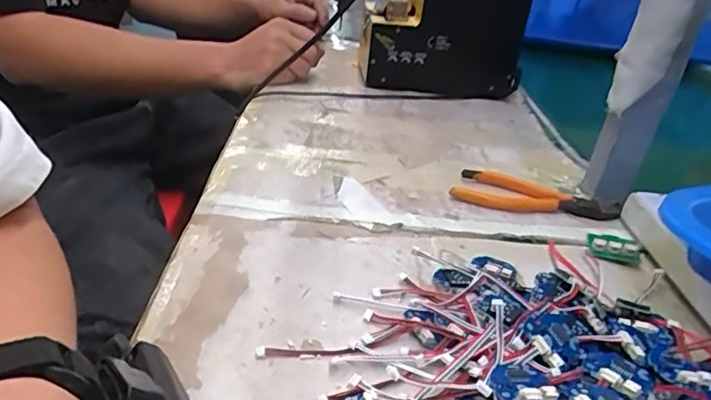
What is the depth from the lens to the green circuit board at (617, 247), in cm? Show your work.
Edge pixels: (586, 241), (640, 254)
Actual size across the view ≈ 3.9 cm
Size in the image = √((640 - 586)² + (254 - 241)²) = 56 px
Focal length ≈ 560 px
Distance from the camera = focal length · actual size / size in the image = 560 · 3.9 / 56 = 39.0 cm
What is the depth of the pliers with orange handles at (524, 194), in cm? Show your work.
Edge pixels: (461, 177), (618, 217)
Actual size across the view ≈ 12.9 cm
Size in the image = √((618 - 461)² + (217 - 177)²) = 162 px
Distance from the camera = focal length · actual size / size in the image = 560 · 12.9 / 162 = 44.6 cm
